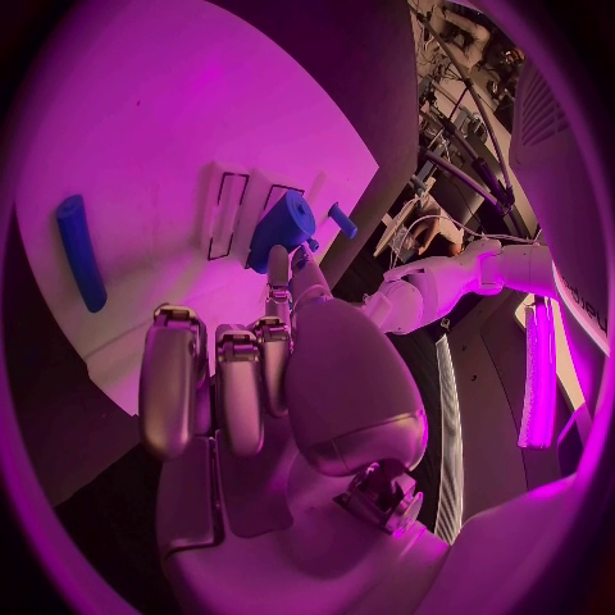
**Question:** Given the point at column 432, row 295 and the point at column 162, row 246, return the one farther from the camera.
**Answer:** the point at column 432, row 295

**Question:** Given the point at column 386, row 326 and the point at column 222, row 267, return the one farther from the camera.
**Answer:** the point at column 386, row 326

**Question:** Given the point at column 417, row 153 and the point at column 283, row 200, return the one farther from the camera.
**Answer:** the point at column 417, row 153

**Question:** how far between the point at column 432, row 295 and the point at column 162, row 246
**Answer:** ~40.4cm

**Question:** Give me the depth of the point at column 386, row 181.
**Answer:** ~33.5cm

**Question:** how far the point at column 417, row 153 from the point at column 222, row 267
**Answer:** ~55.4cm

